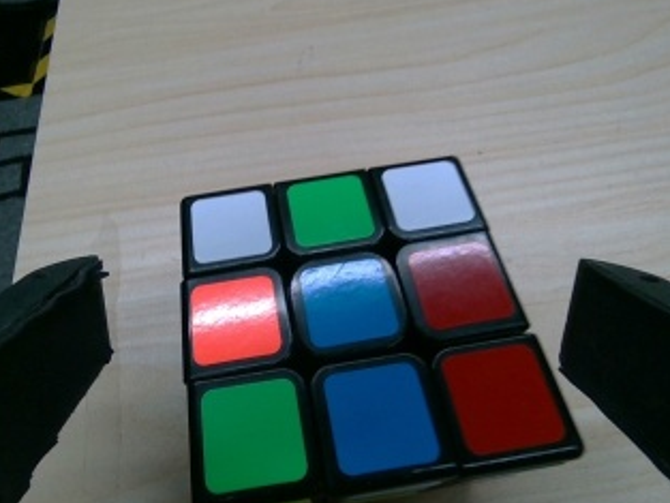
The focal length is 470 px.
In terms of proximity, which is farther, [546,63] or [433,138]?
[546,63]

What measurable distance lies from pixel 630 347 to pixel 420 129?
11.5cm

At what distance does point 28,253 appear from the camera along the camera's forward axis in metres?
0.149

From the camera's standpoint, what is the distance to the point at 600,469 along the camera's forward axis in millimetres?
119

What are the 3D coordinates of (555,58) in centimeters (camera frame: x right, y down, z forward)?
(8.8, -7.8, 19.5)

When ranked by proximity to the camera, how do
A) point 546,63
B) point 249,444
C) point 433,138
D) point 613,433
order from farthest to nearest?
1. point 546,63
2. point 433,138
3. point 613,433
4. point 249,444

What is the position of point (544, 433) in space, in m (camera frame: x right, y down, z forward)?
(0.030, 0.026, 0.068)

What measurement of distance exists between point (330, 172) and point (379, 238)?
8.6 cm

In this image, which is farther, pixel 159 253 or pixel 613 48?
pixel 613 48

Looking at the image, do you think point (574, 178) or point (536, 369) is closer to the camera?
point (536, 369)

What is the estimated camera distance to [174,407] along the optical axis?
0.407 feet

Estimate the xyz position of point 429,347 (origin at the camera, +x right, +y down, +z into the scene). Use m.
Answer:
(0.015, 0.016, 0.076)

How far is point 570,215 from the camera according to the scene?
15.7 centimetres

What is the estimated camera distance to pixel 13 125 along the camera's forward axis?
1062 mm

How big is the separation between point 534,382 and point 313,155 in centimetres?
11.8

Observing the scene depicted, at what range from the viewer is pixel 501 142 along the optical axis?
17.2 cm

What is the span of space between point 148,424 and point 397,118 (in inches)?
5.29

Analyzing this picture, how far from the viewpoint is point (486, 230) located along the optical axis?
8.6 cm

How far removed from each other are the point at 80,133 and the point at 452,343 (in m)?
0.170

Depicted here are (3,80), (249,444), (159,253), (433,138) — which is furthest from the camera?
(3,80)

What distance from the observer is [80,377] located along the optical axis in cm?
7.6

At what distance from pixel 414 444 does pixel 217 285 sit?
4.0cm

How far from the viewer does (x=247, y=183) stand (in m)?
0.163
